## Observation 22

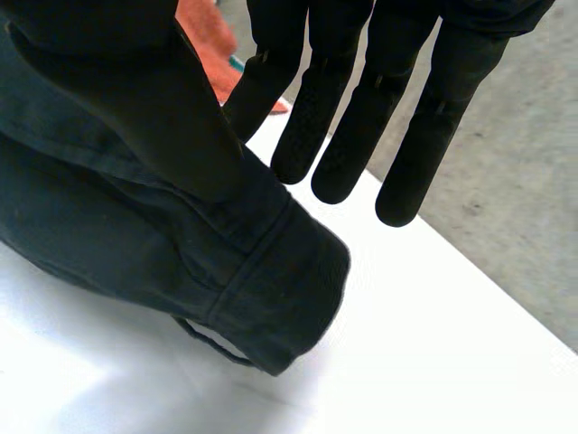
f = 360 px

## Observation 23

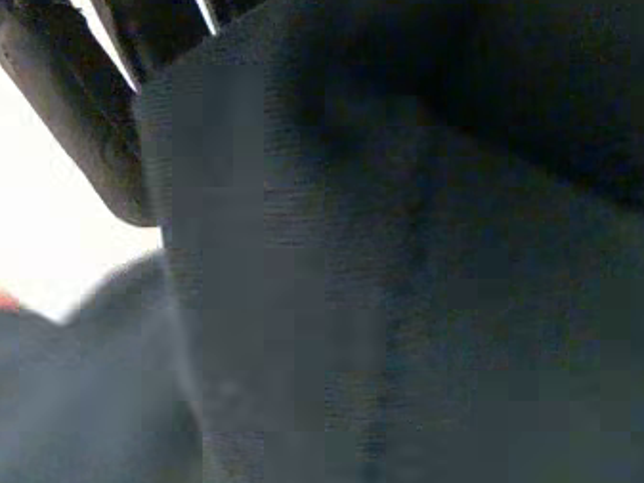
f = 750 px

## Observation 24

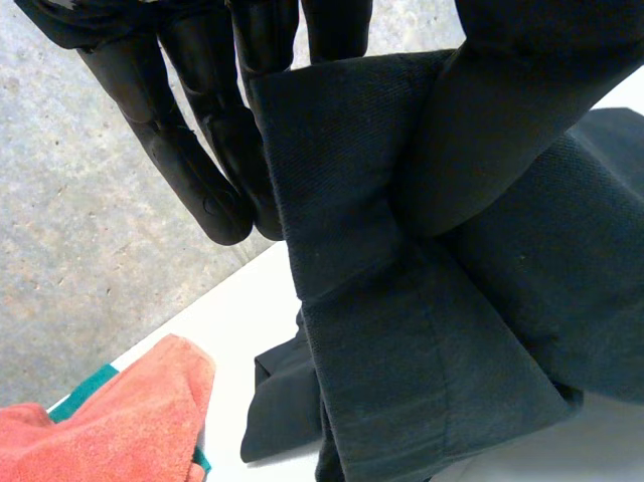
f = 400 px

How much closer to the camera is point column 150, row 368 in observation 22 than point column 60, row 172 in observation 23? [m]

0.383 m

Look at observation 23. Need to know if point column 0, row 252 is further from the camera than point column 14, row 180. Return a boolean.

false

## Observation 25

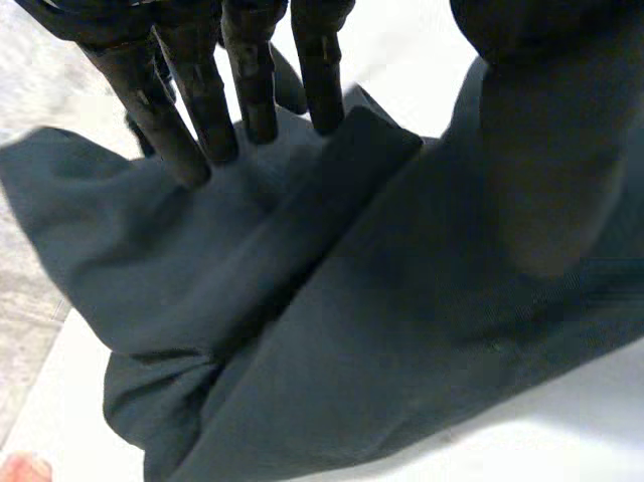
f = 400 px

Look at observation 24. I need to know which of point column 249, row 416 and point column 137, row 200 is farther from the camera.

point column 137, row 200

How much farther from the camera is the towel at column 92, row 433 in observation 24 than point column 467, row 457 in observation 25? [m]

0.123 m

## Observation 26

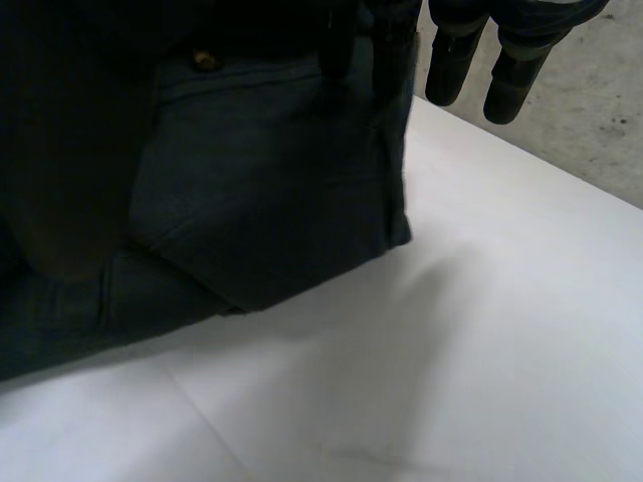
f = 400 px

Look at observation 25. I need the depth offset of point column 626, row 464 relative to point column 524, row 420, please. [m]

-0.025 m

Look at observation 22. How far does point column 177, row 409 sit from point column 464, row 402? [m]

0.267 m

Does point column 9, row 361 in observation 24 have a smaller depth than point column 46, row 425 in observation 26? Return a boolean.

false

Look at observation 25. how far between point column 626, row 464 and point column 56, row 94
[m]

0.835 m

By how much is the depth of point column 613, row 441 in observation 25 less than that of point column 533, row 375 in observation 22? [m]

0.251 m

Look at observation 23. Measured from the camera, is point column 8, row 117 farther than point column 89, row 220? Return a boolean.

true

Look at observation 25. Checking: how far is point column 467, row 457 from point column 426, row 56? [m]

0.322 m

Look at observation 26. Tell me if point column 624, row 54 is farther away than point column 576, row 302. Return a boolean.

true

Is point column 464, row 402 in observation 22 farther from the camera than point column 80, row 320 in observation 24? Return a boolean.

false

